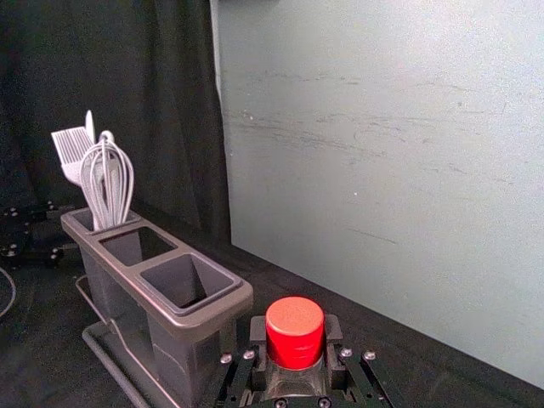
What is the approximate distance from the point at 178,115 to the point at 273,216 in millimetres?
387

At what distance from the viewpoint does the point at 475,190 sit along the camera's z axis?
0.598 m

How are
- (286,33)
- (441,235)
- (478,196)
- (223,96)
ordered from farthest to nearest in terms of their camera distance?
(223,96)
(286,33)
(441,235)
(478,196)

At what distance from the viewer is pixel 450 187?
24.52 inches

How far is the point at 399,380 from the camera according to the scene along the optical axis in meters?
0.348

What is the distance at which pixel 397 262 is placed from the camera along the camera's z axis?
2.425 ft

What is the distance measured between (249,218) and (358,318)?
2.056ft

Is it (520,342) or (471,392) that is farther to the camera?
(520,342)

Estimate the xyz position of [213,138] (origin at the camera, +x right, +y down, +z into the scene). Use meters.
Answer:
(-0.164, -0.191, 0.957)

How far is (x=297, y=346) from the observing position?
0.138m

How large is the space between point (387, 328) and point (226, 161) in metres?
0.723

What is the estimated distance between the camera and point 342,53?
0.685 m

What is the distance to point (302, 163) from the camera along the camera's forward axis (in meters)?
0.834

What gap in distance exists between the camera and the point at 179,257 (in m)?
0.265

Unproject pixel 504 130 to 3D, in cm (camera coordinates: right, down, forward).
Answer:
(38.3, -12.3, 54.5)

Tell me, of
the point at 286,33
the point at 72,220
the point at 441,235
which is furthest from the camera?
the point at 286,33

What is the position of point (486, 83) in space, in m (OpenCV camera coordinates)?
(0.352, -0.199, 0.542)

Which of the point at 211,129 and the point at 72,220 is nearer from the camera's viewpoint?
the point at 72,220

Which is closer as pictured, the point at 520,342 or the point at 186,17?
the point at 520,342

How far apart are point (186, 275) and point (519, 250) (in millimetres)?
588

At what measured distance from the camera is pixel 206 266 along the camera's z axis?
257 mm

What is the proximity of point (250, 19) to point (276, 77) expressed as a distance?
6.26 inches

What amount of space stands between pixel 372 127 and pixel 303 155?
0.626 feet
